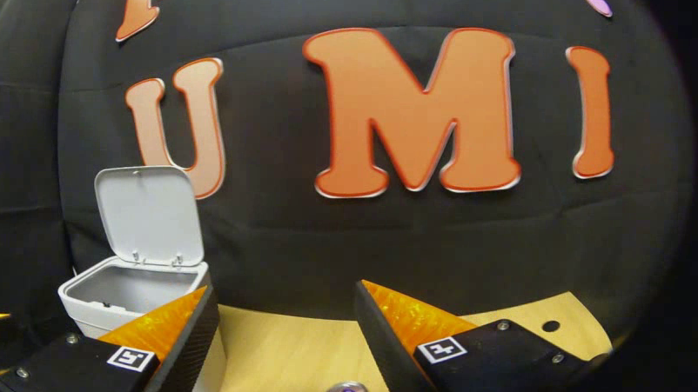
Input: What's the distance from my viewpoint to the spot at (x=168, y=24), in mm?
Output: 424
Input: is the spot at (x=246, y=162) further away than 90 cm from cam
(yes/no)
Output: no
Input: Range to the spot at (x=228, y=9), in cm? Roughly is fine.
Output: 41
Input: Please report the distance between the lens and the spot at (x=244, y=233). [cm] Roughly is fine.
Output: 58
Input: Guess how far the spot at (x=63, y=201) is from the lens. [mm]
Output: 500
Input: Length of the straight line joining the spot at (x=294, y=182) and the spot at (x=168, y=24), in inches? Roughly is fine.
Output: 20
